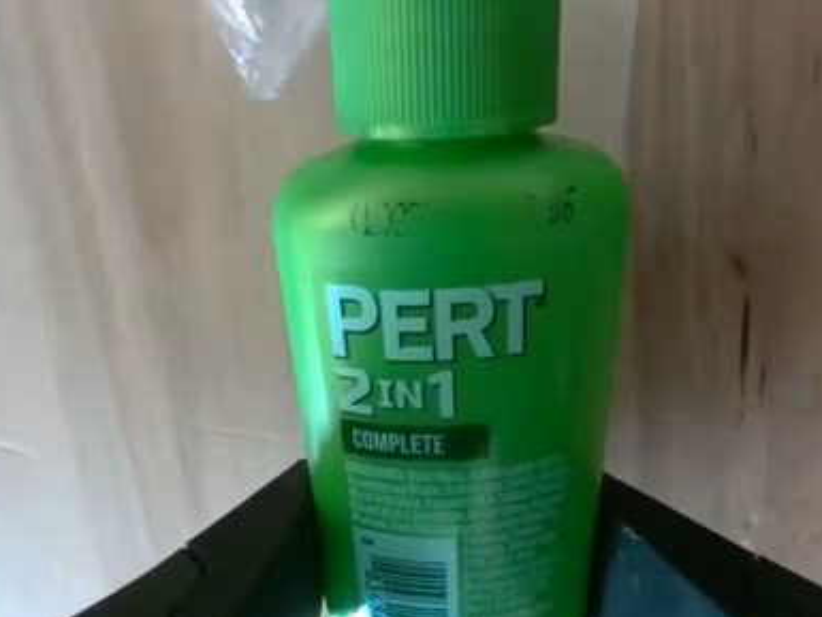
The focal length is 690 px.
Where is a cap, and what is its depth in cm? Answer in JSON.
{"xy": [447, 62], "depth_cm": 6.5}
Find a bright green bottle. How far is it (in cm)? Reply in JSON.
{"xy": [445, 383], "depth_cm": 7.0}
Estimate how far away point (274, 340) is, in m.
0.107
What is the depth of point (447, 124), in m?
0.067
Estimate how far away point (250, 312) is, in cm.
10.5
